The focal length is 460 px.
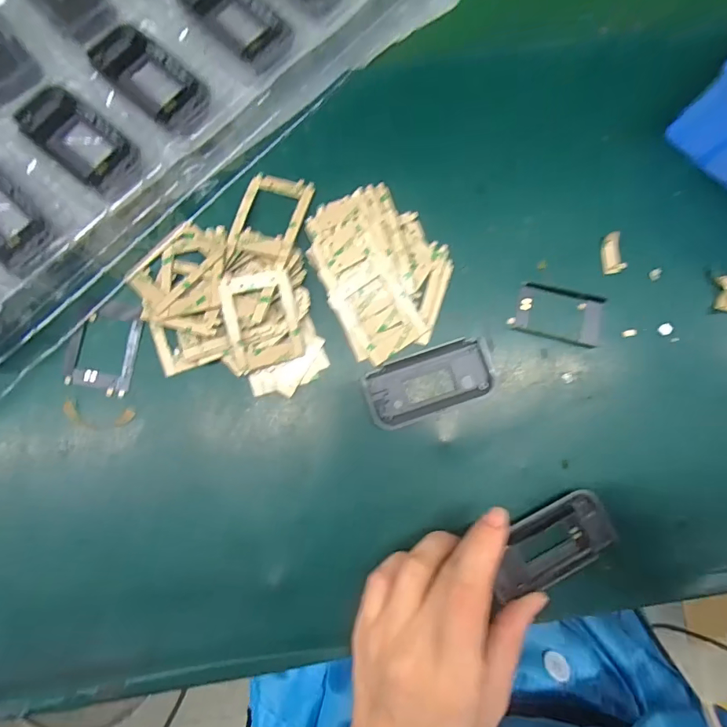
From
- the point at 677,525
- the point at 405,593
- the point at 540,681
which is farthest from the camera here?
the point at 540,681

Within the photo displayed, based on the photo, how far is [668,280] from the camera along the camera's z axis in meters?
0.290

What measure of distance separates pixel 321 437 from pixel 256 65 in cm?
22.8

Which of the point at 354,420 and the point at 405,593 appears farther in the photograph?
the point at 354,420

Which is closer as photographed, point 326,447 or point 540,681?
point 326,447

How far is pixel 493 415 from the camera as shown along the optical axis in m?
0.281

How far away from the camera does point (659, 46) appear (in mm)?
297

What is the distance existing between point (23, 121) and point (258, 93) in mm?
134

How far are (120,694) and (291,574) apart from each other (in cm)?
11.1

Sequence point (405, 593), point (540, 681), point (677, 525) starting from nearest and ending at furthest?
1. point (405, 593)
2. point (677, 525)
3. point (540, 681)

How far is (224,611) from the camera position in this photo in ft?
0.844

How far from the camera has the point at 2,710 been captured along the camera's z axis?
0.255m

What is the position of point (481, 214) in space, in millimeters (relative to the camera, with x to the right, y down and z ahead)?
(75, -94, 291)

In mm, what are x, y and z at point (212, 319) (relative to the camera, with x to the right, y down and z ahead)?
(-86, -25, 260)

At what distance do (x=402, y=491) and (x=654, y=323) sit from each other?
189mm

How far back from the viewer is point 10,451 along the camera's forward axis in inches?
10.43

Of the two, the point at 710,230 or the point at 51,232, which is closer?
the point at 51,232

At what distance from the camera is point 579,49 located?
300 mm

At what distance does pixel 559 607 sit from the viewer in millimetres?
253

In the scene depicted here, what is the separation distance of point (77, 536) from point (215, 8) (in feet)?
1.070

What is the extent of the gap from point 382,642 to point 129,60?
0.351 m

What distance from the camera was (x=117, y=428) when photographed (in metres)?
0.269

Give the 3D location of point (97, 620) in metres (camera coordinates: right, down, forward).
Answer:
(-0.150, 0.145, 0.260)
